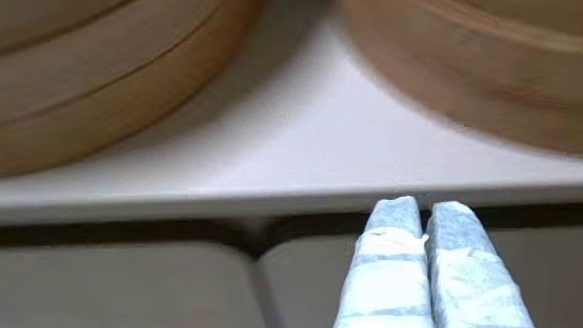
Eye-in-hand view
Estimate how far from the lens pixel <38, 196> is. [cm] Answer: It's about 34.4 centimeters away.
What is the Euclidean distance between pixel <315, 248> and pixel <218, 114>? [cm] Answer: Estimated: 8.4 centimeters.
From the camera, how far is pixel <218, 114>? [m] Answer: Looks like 0.362 meters.
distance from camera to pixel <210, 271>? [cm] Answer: I'd estimate 38.3 centimeters.
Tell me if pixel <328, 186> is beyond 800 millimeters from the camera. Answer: no
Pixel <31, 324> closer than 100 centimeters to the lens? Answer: yes
